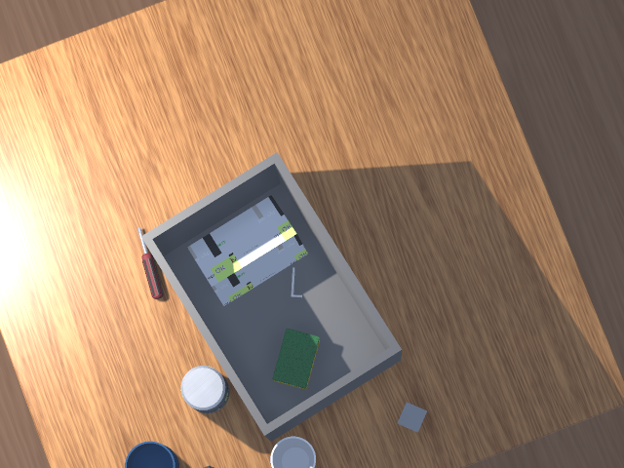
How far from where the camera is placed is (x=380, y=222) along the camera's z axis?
4.034 m

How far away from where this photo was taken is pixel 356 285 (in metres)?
3.800

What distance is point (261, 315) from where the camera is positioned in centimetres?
401.6

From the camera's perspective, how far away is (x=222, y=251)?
3953mm

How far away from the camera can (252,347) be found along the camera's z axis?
4010 millimetres

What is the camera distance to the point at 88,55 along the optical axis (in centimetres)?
408.8

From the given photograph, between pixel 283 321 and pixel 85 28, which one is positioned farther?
pixel 85 28

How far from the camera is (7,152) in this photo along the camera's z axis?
4071 millimetres

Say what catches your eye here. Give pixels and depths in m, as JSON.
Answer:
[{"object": "cube", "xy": [411, 417], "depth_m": 3.951}, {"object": "box", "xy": [248, 250], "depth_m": 3.939}]

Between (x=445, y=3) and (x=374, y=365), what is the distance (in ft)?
2.266

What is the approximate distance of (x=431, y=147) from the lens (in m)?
4.048

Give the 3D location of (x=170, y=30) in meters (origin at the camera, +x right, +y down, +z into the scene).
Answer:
(-0.246, -0.353, 4.089)

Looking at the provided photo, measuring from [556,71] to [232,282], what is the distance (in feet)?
3.984

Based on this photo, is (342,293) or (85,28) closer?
(342,293)

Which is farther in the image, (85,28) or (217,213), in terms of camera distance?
(85,28)

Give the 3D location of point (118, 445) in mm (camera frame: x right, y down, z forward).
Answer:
(-328, 358, 3998)

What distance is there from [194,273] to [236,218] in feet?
0.420

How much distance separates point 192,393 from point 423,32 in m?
0.747
